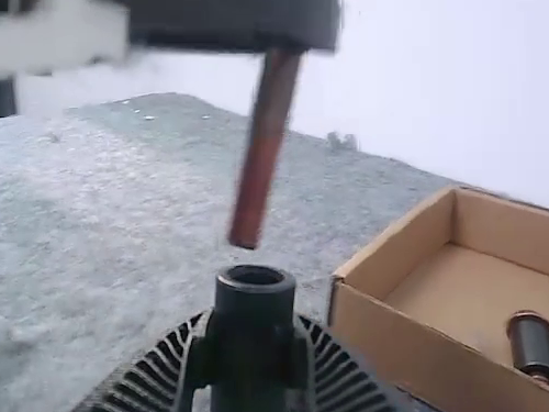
**Question:** Measure how far the spot at [144, 89] and the sleeve at [250, 337] are from each other.
1: 72.1 centimetres 2: 41.4 centimetres 3: 23.8 centimetres
**Answer:** 1

**Question:** Tell me: the spot at [144, 89] or the sleeve at [250, 337], which is nearer the camera?
1: the sleeve at [250, 337] 2: the spot at [144, 89]
**Answer:** 1

**Question:** Looking at this photo, what's the depth of the spot at [90, 117]?
1: 91.1 centimetres 2: 60.3 centimetres 3: 40.0 centimetres 4: 26.5 centimetres
**Answer:** 2

**Question:** Which lies at a shorter distance from the camera: the spot at [501, 260] or the spot at [136, 113]?
1: the spot at [501, 260] 2: the spot at [136, 113]
**Answer:** 1

**Question:** Please identify which of the spot at [66, 402] and the spot at [160, 231] is nearest the camera.
1: the spot at [160, 231] 2: the spot at [66, 402]
**Answer:** 2

**Question:** How far back from the lens is the spot at [389, 263]?
1: 28.6 centimetres 2: 53.6 centimetres
**Answer:** 1

**Question:** Distance between the spot at [66, 402] and the spot at [501, 260] please
1: 27.4 centimetres 2: 14.1 centimetres
**Answer:** 1

